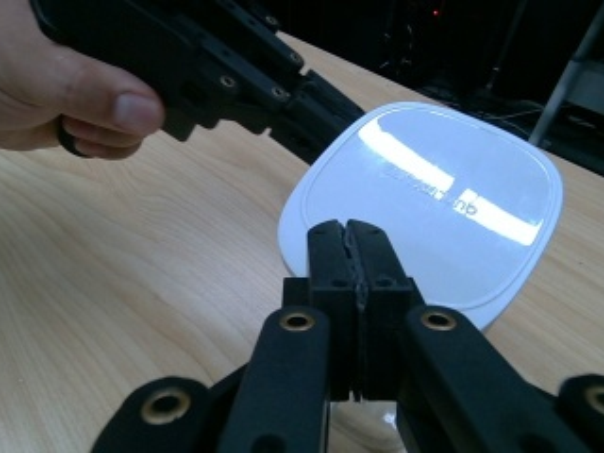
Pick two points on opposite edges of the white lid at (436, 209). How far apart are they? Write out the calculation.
Real size ≈ 8.2 cm
Edges: (307, 173), (547, 241)
Size in pixels = √((547 - 307)² + (241 - 173)²) = 249 px
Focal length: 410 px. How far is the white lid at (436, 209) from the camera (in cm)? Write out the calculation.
Depth = focal length · real size / size in pixels = 410 · 8.2 / 249 = 13.5 cm
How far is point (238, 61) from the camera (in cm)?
15.5
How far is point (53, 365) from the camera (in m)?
0.208
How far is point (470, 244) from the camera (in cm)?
12.6
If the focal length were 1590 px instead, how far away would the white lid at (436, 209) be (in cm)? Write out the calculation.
Depth = focal length · real size / size in pixels = 1590 · 8.2 / 249 = 52.4 cm
